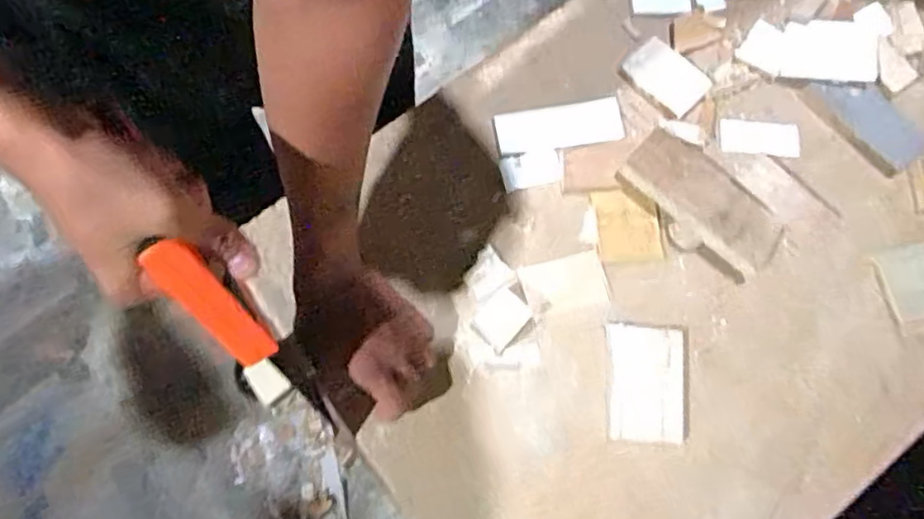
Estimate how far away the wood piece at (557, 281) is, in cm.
58.1
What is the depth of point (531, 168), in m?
0.60
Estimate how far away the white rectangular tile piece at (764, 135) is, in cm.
62.3
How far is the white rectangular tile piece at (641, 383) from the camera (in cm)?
55.3
